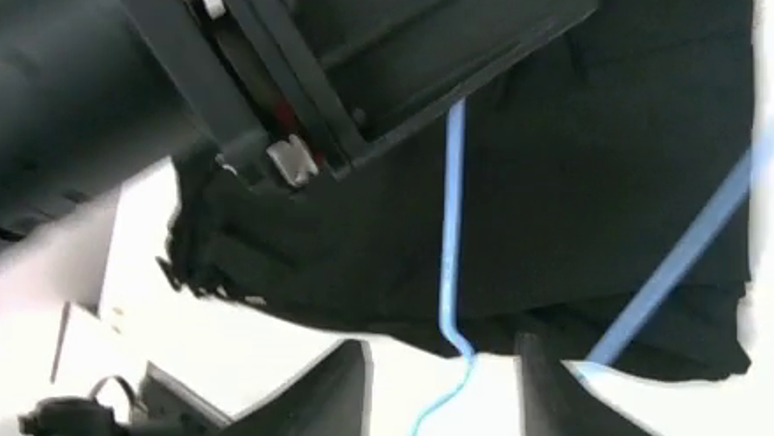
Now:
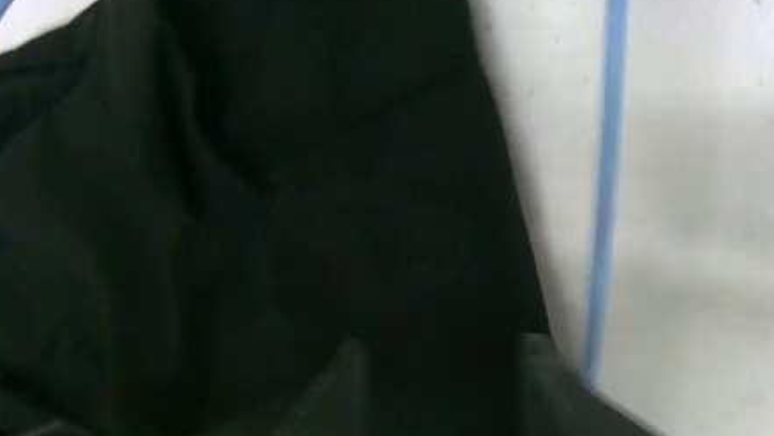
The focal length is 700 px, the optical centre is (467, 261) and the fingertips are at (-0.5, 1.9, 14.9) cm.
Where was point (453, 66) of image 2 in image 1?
[735, 33]
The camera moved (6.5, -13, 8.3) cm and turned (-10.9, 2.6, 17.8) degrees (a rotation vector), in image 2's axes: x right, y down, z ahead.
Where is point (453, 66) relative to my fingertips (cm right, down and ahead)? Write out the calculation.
In image 1: (735, 33)
Lens distortion: small
Corrected for the turn = (735, 33) rotated by (10.9, -2.6, -17.8) degrees = (613, -195)
Disparity in y = -195 − 66 = -261 px
Pixels from centre = -195 − 261 = -456 px
Depth = (focal length × move down − pixels from centre × move ahead) ÷ disparity = (700 × (-13) − (-456) × 8.3) ÷ (-261) = (-9100 − (-3784.8)) ÷ (-261) = -5315.2 ÷ (-261) = 20.4 cm
Right of the camera = (x − centre x) × depth ÷ focal length = (453 − 467) × 20.4 ÷ 700 = -0.4 cm
Down from the camera = (y − centre y) × depth ÷ focal length = (66 − 261) × 20.4 ÷ 700 = -5.7 cm
Offset = (right, down, depth) − fingertips = (-0.4, -5.7, 20.4) − (-0.5, 1.9, 14.9) = (0.1, -7.6, 5.5) cm
Between the fingers? no
